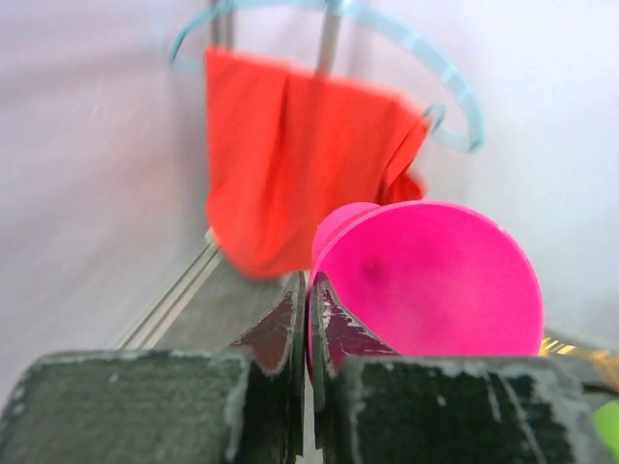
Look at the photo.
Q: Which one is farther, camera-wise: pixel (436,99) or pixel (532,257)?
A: pixel (532,257)
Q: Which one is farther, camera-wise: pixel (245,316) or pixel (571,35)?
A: pixel (245,316)
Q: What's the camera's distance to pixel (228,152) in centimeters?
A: 53.8 cm
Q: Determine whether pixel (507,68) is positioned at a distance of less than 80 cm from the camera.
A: yes
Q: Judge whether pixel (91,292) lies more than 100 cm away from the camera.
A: no
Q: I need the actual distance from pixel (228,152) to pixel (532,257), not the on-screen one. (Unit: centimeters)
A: 52.1 cm
